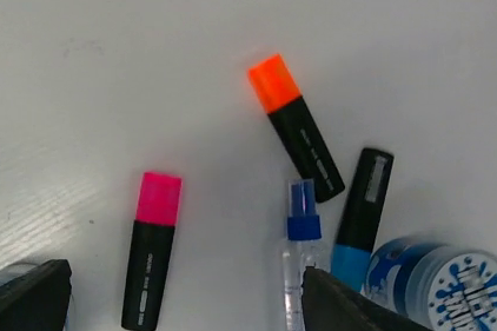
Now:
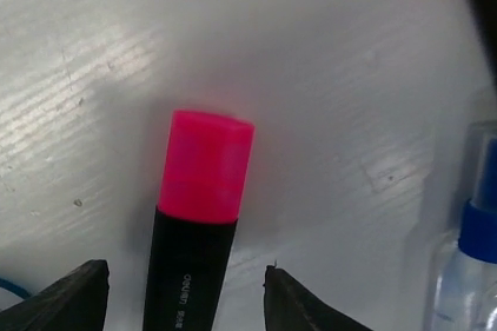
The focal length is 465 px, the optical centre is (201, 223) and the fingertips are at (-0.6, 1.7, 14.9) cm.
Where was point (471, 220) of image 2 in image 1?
[290, 223]
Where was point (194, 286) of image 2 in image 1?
[154, 261]
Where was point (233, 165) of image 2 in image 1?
[173, 197]
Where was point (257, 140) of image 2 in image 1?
[184, 185]
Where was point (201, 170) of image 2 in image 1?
[157, 198]
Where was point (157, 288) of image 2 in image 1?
[134, 263]
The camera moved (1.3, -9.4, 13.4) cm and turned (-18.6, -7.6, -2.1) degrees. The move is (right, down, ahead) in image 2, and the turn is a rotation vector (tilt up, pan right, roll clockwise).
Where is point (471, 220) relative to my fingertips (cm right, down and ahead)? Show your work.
Match in image 1: (290, 223)
Lens distortion: small
Corrected for the turn = (290, 223) rotated by (18.6, 7.6, 2.1) degrees = (366, 68)
Disparity in y = 68 - 220 = -152 px
Pixels from centre = 68 - 223 = -155 px
Depth = (focal length · move down - pixels from centre · move ahead) / disparity = (465 · (-9.4) - (-155) · 13.4) / (-152) = (-4371 - (-2077)) / (-152) = -2294 / (-152) = 15.1 cm
Right of the camera = (x - centre x) · depth / focal length = (471 - 201) · 15.1 / 465 = 8.8 cm
Down from the camera = (y - centre y) · depth / focal length = (220 - 223) · 15.1 / 465 = -0.1 cm
Offset = (right, down, depth) - fingertips = (8.8, -0.1, 15.1) - (-0.6, 1.7, 14.9) = (9.4, -1.8, 0.2) cm
Is that point where the fingertips would close? no
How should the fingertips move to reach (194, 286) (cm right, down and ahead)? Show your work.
Match in image 1: (154, 261)
Lens distortion: small
Corrected for the turn = (154, 261) rotated by (18.6, 7.6, 2.1) degrees = (217, 107)
Disparity in y = 107 - 286 = -179 px
Pixels from centre = 107 - 223 = -116 px
Depth = (focal length · move down - pixels from centre · move ahead) / disparity = (465 · (-9.4) - (-116) · 13.4) / (-179) = (-4371 - (-1554.4)) / (-179) = -2816.6 / (-179) = 15.7 cm
Right of the camera = (x - centre x) · depth / focal length = (194 - 201) · 15.7 / 465 = -0.2 cm
Down from the camera = (y - centre y) · depth / focal length = (286 - 223) · 15.7 / 465 = 2.1 cm
Offset = (right, down, depth) - fingertips = (-0.2, 2.1, 15.7) - (-0.6, 1.7, 14.9) = (0.4, 0.4, 0.8) cm
Is that point where the fingertips would close? yes
